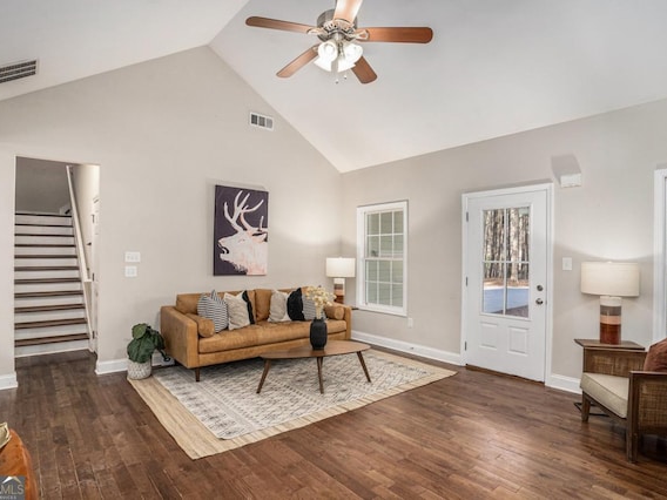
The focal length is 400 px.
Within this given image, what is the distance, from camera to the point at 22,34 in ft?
9.18

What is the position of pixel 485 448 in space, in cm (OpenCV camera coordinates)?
(107, 140, 280)

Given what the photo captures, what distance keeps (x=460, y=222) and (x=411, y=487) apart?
3.37 meters

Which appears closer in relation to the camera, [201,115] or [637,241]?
[637,241]

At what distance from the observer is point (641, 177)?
3629 mm

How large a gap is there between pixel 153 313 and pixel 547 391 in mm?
4419

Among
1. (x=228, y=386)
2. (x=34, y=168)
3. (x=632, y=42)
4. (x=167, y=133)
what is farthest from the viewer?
(x=34, y=168)

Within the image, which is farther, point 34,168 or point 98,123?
point 34,168

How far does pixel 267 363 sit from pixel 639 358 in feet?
10.4

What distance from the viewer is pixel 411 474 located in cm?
246

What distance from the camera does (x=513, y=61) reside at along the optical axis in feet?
12.2

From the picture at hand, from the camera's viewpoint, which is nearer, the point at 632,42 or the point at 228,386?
the point at 632,42

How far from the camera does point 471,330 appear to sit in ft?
15.9

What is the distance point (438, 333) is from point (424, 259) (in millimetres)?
994

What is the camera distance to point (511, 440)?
9.61ft

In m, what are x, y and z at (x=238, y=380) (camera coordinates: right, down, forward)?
(-1.00, 1.39, 4.17)

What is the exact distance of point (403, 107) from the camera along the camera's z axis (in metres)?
4.77

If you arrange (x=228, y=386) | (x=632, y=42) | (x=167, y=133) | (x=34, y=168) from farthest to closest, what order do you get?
(x=34, y=168), (x=167, y=133), (x=228, y=386), (x=632, y=42)

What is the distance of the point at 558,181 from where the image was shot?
164 inches

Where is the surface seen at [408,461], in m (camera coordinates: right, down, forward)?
(0.49, 1.40, 2.61)

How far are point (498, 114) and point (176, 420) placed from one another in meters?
4.34

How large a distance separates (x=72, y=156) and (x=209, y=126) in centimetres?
164

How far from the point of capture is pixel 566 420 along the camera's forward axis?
3.31 metres
